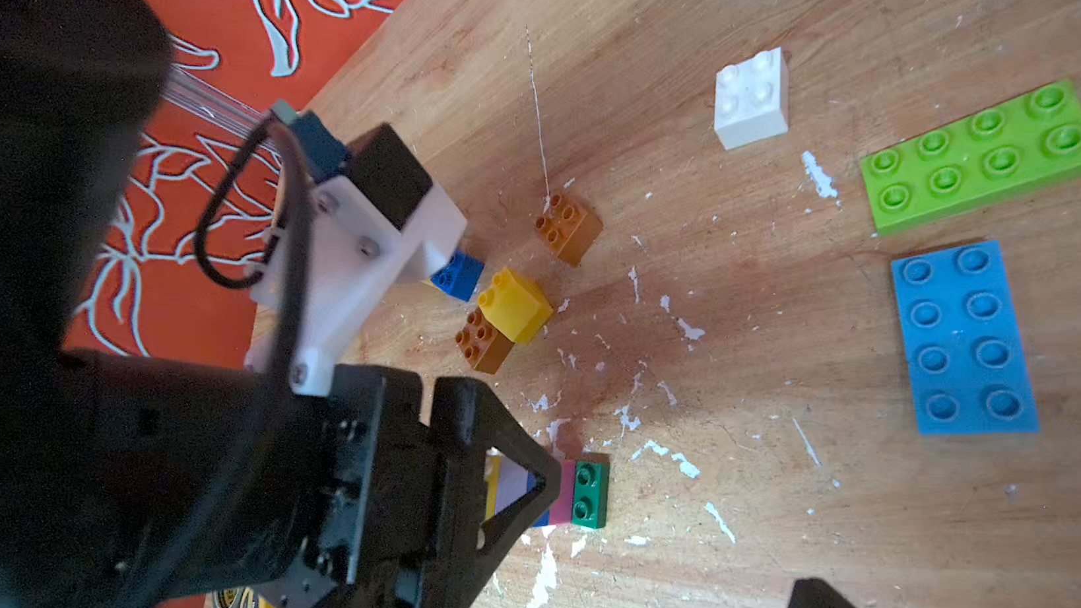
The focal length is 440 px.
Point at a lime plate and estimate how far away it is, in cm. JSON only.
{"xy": [979, 155], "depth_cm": 16.8}
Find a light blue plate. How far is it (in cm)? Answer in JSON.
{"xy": [963, 340], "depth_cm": 16.0}
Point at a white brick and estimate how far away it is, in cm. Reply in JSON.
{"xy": [750, 100], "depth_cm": 21.9}
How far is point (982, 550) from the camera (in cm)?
15.3
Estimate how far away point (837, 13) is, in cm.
22.1
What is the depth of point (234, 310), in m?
0.695
